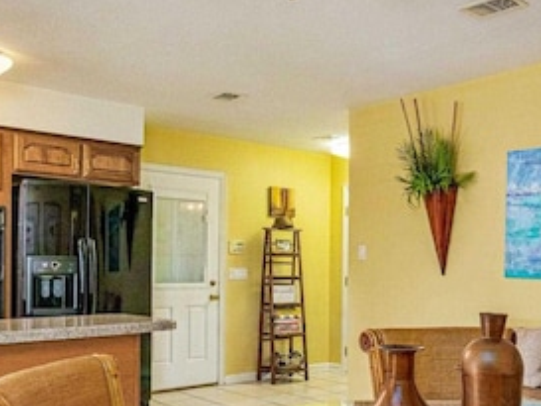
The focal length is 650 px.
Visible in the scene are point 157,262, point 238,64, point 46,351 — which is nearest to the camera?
point 46,351

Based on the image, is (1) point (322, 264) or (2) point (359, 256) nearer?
(2) point (359, 256)

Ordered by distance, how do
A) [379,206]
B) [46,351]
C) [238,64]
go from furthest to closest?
[379,206], [238,64], [46,351]

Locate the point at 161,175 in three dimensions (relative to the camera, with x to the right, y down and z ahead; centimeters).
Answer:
(-94, -23, 636)

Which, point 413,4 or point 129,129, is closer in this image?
point 413,4

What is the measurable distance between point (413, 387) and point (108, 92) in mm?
4391

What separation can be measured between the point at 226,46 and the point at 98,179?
1.95m

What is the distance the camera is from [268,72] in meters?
4.46

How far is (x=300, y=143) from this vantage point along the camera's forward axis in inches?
268

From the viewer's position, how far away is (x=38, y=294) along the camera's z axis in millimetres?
4992

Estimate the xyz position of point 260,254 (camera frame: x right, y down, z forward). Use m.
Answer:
(-0.07, 0.54, 6.85)

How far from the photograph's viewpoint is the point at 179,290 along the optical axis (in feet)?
20.9

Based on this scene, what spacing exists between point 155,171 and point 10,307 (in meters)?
1.86

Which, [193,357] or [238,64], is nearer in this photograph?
[238,64]

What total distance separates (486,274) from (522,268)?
32 centimetres

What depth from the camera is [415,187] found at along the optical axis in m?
4.59

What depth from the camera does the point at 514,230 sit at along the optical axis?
397 centimetres

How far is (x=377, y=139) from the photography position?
519 centimetres

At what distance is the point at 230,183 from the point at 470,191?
115 inches

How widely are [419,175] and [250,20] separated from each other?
5.53ft

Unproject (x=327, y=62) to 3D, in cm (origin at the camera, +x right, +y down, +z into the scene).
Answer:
(38, -87, 418)

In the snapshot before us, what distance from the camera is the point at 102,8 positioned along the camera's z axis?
11.8 ft

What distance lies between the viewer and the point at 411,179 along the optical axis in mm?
4708
